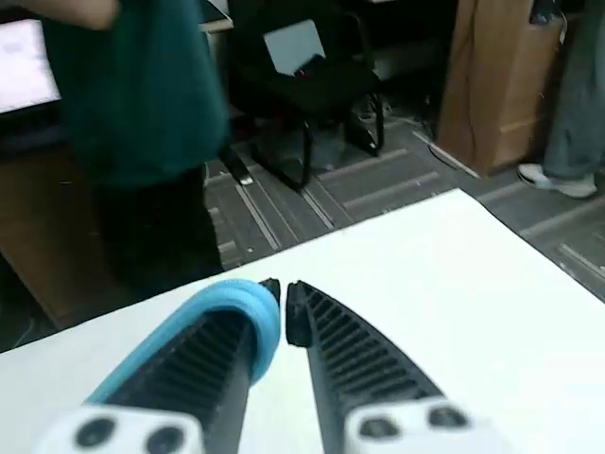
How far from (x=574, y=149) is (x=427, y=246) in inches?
70.62

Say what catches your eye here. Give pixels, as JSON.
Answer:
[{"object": "chair", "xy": [312, 90]}]

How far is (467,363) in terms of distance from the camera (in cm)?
45.7

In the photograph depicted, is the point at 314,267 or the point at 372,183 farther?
the point at 372,183

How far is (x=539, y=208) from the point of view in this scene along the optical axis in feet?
6.664

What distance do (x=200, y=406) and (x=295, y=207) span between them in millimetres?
1973

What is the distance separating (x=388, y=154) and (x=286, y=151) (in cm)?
57.2

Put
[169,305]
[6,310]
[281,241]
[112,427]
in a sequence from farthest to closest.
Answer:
1. [281,241]
2. [6,310]
3. [169,305]
4. [112,427]

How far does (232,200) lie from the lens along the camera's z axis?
2.141 meters

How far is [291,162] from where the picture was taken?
2.354 metres

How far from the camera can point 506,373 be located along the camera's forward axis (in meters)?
0.447

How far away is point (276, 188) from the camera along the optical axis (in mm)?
2186

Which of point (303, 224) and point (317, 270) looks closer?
point (317, 270)

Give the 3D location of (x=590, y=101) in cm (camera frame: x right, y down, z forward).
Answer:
(120.0, -54.2, 184.1)

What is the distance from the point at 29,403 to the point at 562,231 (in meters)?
2.051

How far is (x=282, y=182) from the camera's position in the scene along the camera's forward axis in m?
2.227

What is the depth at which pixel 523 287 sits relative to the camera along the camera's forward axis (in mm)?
532

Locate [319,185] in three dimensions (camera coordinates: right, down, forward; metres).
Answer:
(0.034, -0.212, 2.170)
